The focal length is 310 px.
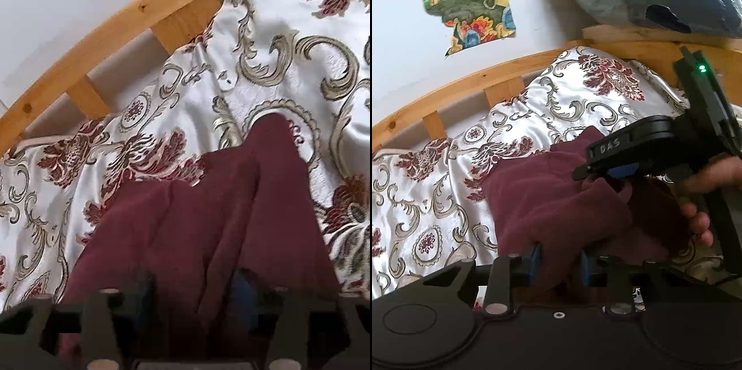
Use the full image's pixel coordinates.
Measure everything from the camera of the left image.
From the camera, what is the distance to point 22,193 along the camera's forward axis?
0.510 meters

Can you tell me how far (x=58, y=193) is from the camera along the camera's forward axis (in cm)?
49.2

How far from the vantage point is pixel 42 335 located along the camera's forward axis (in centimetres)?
6.5

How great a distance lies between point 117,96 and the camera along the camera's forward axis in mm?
542

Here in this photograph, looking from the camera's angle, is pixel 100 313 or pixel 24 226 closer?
pixel 100 313

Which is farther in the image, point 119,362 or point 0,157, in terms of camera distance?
point 0,157

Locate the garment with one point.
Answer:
[233,206]

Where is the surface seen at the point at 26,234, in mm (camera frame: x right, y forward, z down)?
(-256, 448, 76)

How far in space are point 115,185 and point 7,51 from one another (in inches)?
17.63

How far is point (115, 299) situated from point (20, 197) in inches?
19.85

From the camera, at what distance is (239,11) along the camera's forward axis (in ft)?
1.098

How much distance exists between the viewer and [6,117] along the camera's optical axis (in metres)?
0.538

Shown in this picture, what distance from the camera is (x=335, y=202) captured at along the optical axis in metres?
0.178

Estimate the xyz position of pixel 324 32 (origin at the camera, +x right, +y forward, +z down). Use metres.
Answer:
(0.113, 0.214, -0.126)

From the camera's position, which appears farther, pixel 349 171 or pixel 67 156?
pixel 67 156

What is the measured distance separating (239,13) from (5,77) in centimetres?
50.3

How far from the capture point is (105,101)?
0.538m

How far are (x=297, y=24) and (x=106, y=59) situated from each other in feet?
1.185
